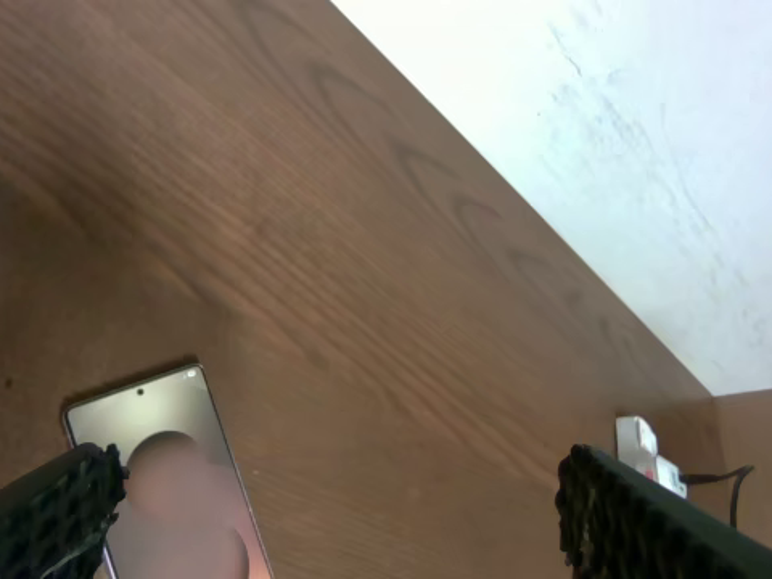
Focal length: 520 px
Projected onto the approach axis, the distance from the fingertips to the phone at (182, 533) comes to 12 cm.
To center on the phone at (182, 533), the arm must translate left.
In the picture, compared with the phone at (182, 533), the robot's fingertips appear higher.
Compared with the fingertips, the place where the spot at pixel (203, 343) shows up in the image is higher.
